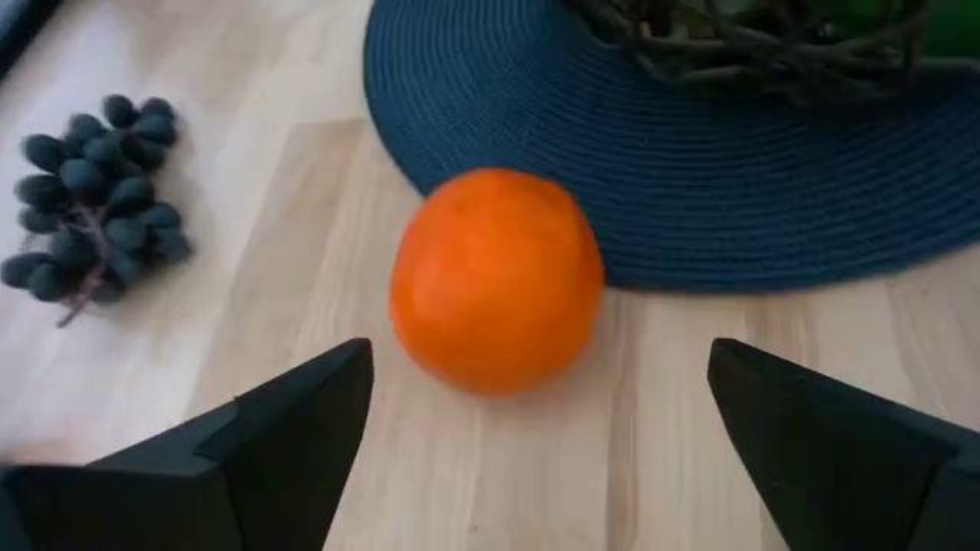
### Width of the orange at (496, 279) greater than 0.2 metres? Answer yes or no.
No.

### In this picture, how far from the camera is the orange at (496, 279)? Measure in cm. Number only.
15.2

